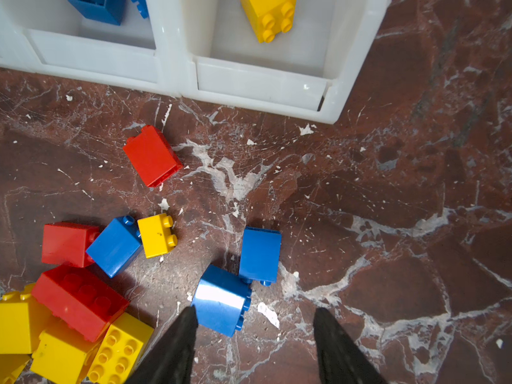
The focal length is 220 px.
**Which is farther from the tips of the gripper's fingers, the blue lego at [222, 296] or the yellow lego at [129, 333]?
A) the yellow lego
B) the blue lego**
A

**For horizontal centring in the photo, must the red lego at [154, 160] travel left or right?
A) right
B) left**
A

**i'm wondering: would 20 centimetres forward take the fingertips past the red lego at [154, 160]?
A) No
B) Yes**
B

**Vertically in the image, from the yellow lego at [129, 333] to the red lego at [154, 160]: up or down?
A) down
B) up**
B

